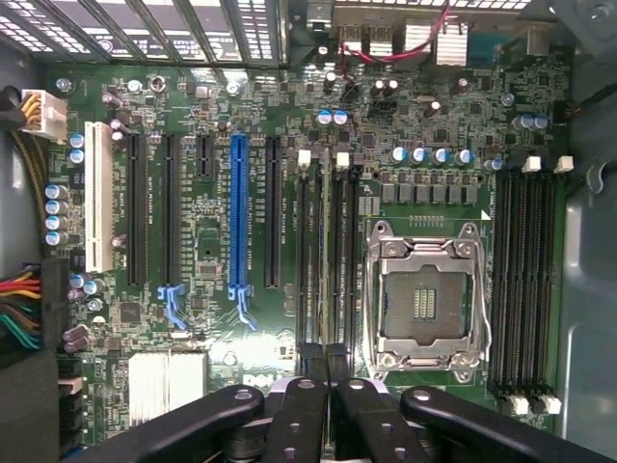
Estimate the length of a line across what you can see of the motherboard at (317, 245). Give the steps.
Physical span: about 31.8 cm
Edges: (56, 254), (561, 238)
Apparent span = sqrt((561 - 56)^2 + (254 - 238)^2) = 505 px
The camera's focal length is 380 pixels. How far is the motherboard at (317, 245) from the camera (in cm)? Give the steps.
Distance = focal length * physical span / apparent span = 380 * 31.8 / 505 = 23.9 cm
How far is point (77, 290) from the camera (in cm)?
22.2
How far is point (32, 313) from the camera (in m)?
0.209
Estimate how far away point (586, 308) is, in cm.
23.1
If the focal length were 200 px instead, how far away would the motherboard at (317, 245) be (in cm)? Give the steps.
Distance = focal length * physical span / apparent span = 200 * 31.8 / 505 = 12.6 cm
